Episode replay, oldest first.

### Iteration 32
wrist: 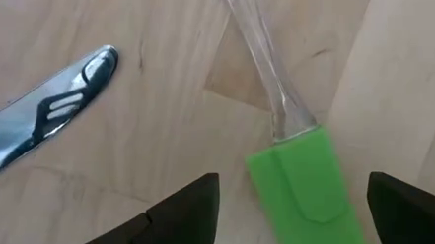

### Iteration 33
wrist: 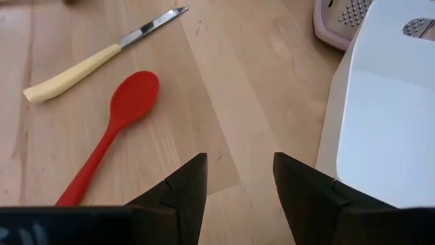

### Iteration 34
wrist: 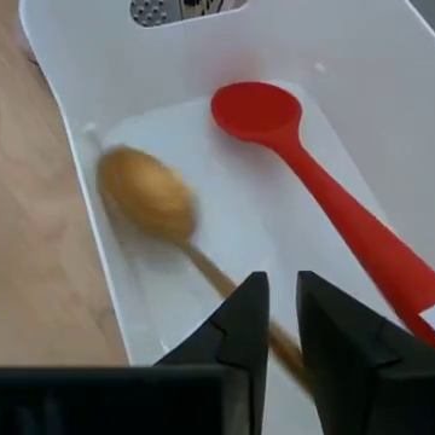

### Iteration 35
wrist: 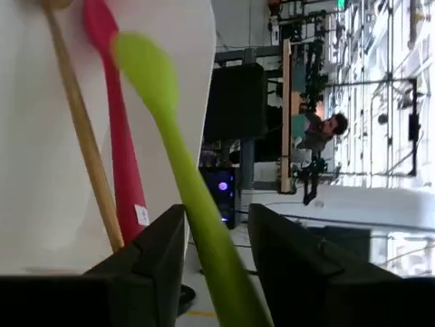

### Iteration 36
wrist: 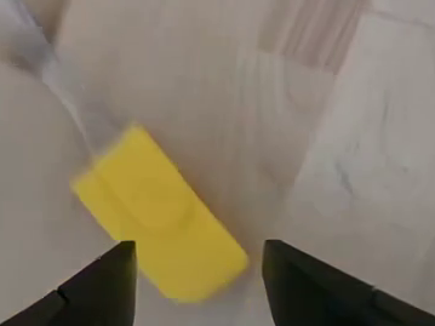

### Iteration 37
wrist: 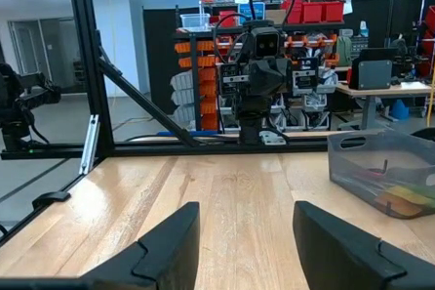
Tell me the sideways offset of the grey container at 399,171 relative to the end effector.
The lateral offset of the grey container at 399,171 from the gripper fingertips is 24.2 centimeters right.
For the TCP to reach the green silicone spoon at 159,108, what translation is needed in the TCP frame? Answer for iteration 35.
Along the gripper's own axes, the green silicone spoon at 159,108 is offset from the fingertips by 2.4 centimeters left, 3.3 centimeters up and 3.8 centimeters forward.
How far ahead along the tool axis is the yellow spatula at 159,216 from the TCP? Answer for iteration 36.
The axial distance from the jaws to the yellow spatula at 159,216 is 1.7 centimeters.
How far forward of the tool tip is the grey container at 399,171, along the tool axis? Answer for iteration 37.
In the gripper's forward direction, the gap from the tips to the grey container at 399,171 measures 30.8 centimeters.
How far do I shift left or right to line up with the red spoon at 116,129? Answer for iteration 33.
The arm's lateral step to align the jaws with the red spoon at 116,129 is 10.8 centimeters left.
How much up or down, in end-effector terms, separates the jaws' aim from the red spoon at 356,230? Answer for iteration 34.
In the wrist camera image, the vertical offset of the red spoon at 356,230 from the gripper's pointing line is 0.8 centimeters up.
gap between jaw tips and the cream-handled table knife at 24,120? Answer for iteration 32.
From the end effector fingertips to the cream-handled table knife at 24,120 it is 9.6 centimeters.
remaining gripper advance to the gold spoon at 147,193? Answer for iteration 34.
The fingertips would come level with the gold spoon at 147,193 after a forward move of 6.3 centimeters.
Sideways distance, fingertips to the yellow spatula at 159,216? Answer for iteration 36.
I need to move sideways to line up with the yellow spatula at 159,216, and the move is 1.2 centimeters left.
